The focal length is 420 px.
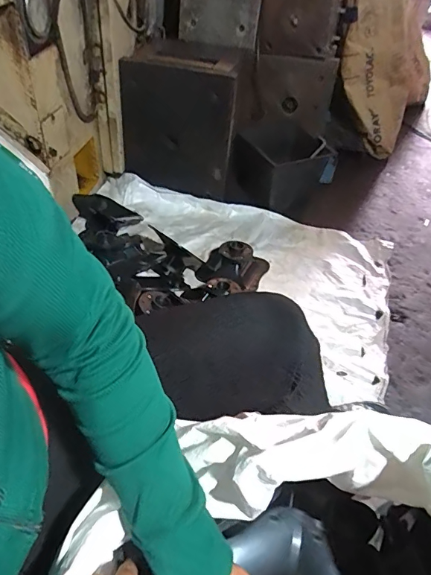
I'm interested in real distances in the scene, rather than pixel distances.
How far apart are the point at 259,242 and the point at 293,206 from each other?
0.217 m

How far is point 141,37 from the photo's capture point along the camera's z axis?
4.579ft

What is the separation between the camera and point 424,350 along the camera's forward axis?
1120 mm

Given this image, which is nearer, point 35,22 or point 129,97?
point 35,22

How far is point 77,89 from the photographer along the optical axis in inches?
46.80

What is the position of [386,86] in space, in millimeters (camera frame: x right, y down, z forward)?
(701, -824, 1834)

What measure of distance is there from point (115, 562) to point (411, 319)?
104.5 centimetres

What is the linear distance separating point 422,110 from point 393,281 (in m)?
1.700

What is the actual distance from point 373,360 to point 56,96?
105.9cm

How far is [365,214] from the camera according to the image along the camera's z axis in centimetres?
157.5

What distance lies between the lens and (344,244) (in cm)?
140.5

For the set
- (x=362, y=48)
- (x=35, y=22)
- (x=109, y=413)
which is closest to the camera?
(x=109, y=413)

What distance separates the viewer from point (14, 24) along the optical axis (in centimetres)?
92.2

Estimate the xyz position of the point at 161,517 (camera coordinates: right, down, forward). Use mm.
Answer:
(-44, 187, 333)

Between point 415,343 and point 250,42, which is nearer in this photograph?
point 415,343

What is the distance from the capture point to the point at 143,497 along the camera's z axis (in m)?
0.333

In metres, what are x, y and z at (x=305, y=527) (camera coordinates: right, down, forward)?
(0.100, 0.268, 0.464)

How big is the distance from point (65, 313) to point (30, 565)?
24.8cm

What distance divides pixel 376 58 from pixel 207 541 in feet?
6.513

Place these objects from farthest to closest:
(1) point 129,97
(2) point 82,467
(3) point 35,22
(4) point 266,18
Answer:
1. (4) point 266,18
2. (1) point 129,97
3. (3) point 35,22
4. (2) point 82,467

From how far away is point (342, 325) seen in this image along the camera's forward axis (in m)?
1.150

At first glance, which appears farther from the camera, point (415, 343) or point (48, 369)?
point (415, 343)

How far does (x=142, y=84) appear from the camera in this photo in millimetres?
1316
